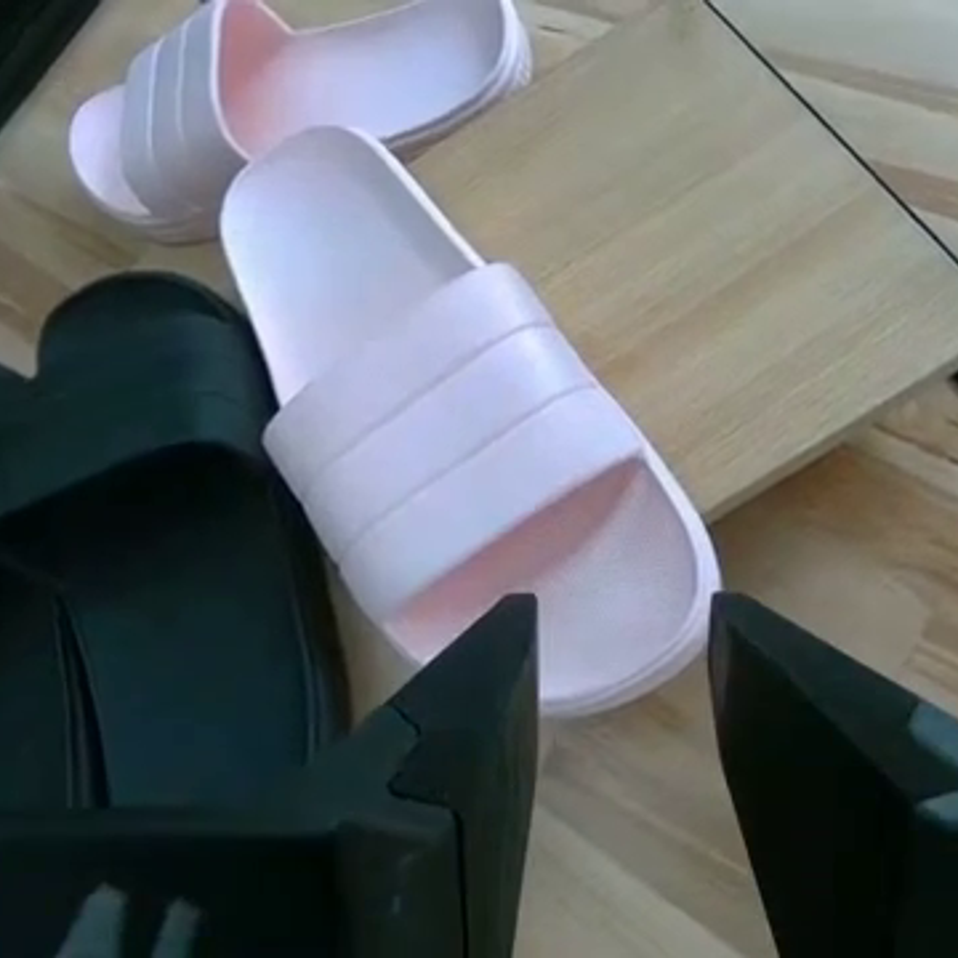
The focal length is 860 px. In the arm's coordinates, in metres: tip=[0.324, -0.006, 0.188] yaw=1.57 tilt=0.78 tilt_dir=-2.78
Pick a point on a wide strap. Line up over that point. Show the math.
Wide strap: at (461, 424)
Spot straight below the gripper: (785, 738)
Gap right in the image ≈ -0.071 m
Gap up in the image ≈ 0.078 m
Image right, in the arm's axes = (cos(yaw), sin(yaw)) = (cos(1.57), sin(1.57)) = (0.001, 1.000)
Image up, in the arm's axes = (-sin(yaw), cos(yaw)) = (-1.000, 0.001)
Move = gap right × image right + gap up × image up = -0.071 × (0.001, 1.000) + 0.078 × (-1.000, 0.001) = (-0.078, -0.071) m
New position = tip + move = (0.324, -0.006) + (-0.078, -0.071) = (0.246, -0.077) m
Distance to move = √((-0.078)² + (-0.071)²) = 0.105 m
Already lined up (within 0.02 m)? 0.105 ≥ 0.02, so no
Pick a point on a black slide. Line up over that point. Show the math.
Black slide: at (59, 621)
Spot straight below the gripper: (785, 738)
Gap right in the image ≈ -0.230 m
Gap up in the image ≈ 0.036 m
Image right, in the arm's axes = (cos(yaw), sin(yaw)) = (cos(1.57), sin(1.57)) = (0.001, 1.000)
Image up, in the arm's axes = (-sin(yaw), cos(yaw)) = (-1.000, 0.001)
Move = gap right × image right + gap up × image up = -0.230 × (0.001, 1.000) + 0.036 × (-1.000, 0.001) = (-0.036, -0.230) m
New position = tip + move = (0.324, -0.006) + (-0.036, -0.230) = (0.288, -0.236) m
Distance to move = √((-0.036)² + (-0.230)²) = 0.233 m
Already lined up (within 0.02 m)? 0.233 ≥ 0.02, so no
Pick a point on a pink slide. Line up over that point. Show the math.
Pink slide: at (477, 477)
Spot straight below the gripper: (785, 738)
Gap right in the image ≈ -0.067 m
Gap up in the image ≈ 0.063 m
Image right, in the arm's axes = (cos(yaw), sin(yaw)) = (cos(1.57), sin(1.57)) = (0.001, 1.000)
Image up, in the arm's axes = (-sin(yaw), cos(yaw)) = (-1.000, 0.001)
Move = gap right × image right + gap up × image up = -0.067 × (0.001, 1.000) + 0.063 × (-1.000, 0.001) = (-0.063, -0.067) m
New position = tip + move = (0.324, -0.006) + (-0.063, -0.067) = (0.261, -0.073) m
Distance to move = √((-0.063)² + (-0.067)²) = 0.092 m
Already lined up (within 0.02 m)? 0.092 ≥ 0.02, so no
